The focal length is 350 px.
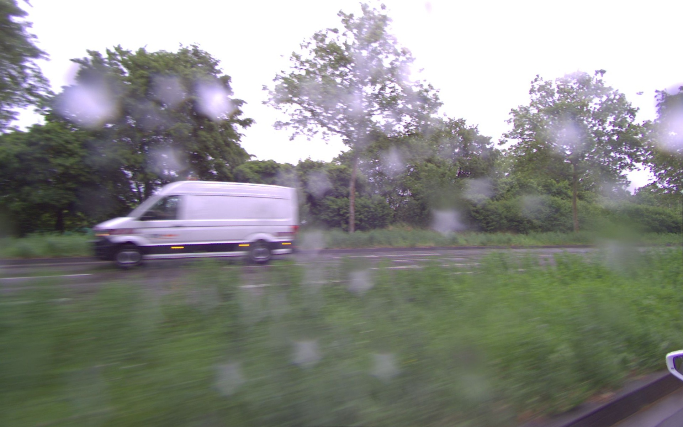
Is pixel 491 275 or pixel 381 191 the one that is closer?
pixel 491 275

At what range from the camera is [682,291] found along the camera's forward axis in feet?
17.7

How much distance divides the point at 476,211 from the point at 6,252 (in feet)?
92.8

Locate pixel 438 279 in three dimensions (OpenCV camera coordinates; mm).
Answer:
(1335, 858, 4959)

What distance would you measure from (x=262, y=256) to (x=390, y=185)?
21.6m

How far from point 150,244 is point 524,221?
2945cm

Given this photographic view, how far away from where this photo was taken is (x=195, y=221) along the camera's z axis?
1043 centimetres

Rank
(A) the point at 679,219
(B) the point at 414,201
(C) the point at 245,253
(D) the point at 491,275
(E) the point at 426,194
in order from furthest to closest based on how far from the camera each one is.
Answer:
(A) the point at 679,219 → (B) the point at 414,201 → (E) the point at 426,194 → (C) the point at 245,253 → (D) the point at 491,275

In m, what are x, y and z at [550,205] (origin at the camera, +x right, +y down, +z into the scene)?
(19.46, -0.95, 33.06)

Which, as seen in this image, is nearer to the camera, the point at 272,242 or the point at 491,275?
the point at 491,275

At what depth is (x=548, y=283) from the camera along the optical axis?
608cm

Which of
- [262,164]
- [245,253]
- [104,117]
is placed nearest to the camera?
[245,253]

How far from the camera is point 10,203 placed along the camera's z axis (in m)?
17.5

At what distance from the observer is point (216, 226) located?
1066 cm

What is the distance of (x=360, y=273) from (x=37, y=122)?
2090 centimetres

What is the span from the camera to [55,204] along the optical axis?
19932 millimetres

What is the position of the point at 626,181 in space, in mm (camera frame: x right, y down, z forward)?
(20155, -2374, 25000)

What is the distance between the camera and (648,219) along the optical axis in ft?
120

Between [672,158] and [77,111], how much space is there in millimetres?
45015

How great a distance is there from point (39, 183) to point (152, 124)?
6.15 metres

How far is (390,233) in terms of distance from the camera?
16.8 meters

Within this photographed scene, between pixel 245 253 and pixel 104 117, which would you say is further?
pixel 104 117

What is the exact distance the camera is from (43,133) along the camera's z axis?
1774cm
